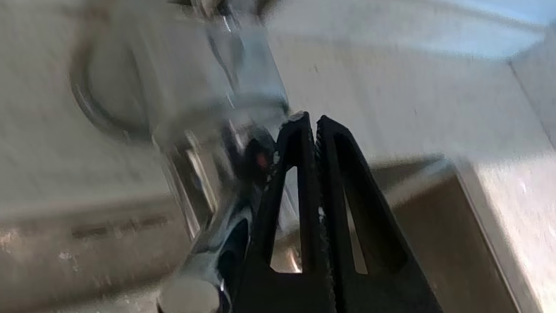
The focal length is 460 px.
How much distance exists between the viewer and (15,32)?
0.646 feet

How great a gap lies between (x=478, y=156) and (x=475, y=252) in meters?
0.076

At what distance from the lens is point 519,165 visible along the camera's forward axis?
0.403 meters

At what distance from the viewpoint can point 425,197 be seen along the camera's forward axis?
0.371 metres

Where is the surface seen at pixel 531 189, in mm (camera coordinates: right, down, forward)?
(218, 29, 393)

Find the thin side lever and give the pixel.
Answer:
[203, 273]

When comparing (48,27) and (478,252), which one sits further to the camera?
(478,252)

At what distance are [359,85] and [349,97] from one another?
1.5cm

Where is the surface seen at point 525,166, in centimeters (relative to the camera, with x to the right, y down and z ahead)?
(22.0, 0.9, 40.7)

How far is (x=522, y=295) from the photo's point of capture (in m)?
0.330

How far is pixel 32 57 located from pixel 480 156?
325 millimetres

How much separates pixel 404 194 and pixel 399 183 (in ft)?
0.041

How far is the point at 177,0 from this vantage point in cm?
14.3

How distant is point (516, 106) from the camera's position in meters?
0.458

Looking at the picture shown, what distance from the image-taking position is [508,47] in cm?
47.2

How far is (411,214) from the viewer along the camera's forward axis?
0.384m
